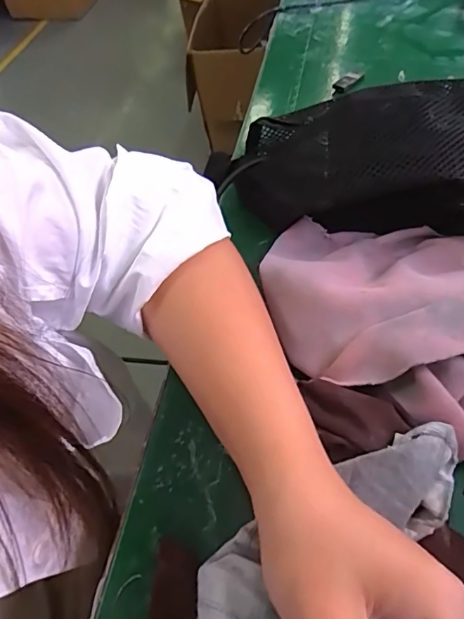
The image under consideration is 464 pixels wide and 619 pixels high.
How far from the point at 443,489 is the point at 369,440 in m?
0.040

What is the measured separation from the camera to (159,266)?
276 millimetres

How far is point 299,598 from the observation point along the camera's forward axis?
178mm

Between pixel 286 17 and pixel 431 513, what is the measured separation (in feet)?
1.968

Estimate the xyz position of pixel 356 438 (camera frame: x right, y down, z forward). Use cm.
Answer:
(6.6, 6.3, 25.0)

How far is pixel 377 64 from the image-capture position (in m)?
0.500

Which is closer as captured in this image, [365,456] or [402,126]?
[365,456]

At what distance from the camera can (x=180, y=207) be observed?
294mm

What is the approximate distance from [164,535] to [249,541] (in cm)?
5.0

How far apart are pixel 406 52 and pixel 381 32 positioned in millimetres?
55

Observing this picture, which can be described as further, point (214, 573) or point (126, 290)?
point (126, 290)

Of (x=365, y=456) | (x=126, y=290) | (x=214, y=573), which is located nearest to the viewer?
(x=214, y=573)

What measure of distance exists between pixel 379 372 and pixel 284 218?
150mm

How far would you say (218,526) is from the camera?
0.268 metres

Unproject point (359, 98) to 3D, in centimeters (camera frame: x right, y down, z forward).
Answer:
(9.5, -15.5, 33.0)

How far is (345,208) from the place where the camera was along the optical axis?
32.7cm

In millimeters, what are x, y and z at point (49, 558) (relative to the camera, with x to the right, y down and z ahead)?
(-92, 126, 276)

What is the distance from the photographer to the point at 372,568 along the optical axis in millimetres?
178

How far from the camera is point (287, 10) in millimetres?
590

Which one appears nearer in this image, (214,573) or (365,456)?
(214,573)

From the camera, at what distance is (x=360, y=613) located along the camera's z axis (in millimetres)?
173

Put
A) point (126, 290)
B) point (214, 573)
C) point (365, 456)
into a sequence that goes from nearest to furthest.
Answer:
point (214, 573)
point (365, 456)
point (126, 290)

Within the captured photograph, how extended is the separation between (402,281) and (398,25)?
43.0 cm
